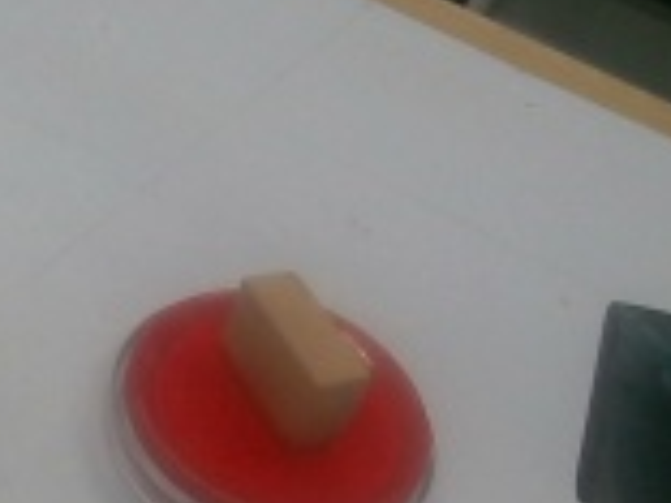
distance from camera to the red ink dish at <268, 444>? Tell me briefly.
I'd say 212mm.
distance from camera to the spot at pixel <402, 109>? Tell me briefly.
I'd say 398mm.
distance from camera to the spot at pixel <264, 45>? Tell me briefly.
I'd say 404mm.
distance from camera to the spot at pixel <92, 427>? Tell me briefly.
I'd say 218mm.
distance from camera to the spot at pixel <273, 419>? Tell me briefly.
I'd say 214mm.
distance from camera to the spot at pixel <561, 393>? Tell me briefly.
I'd say 291mm.
